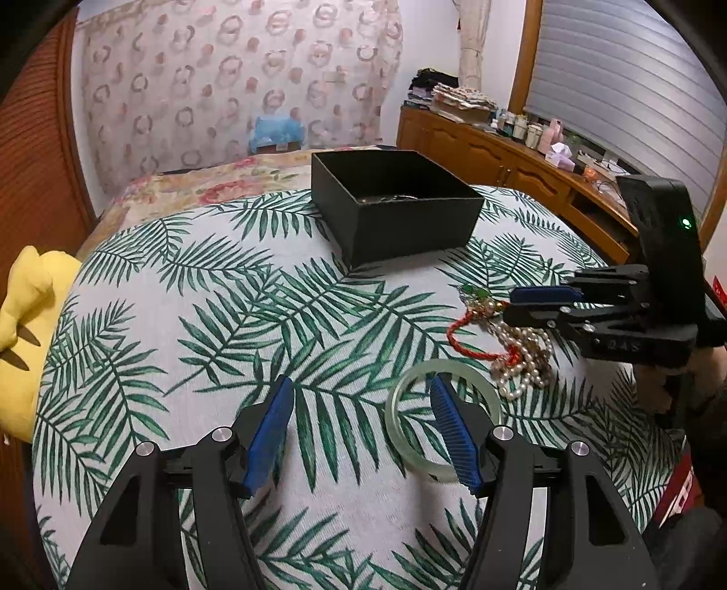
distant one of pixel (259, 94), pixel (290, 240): Pixel (259, 94)
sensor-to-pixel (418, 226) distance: 0.219 m
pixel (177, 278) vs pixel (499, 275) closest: Pixel (177, 278)
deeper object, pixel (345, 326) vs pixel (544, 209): Pixel (544, 209)
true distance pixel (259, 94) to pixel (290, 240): 1.924 m
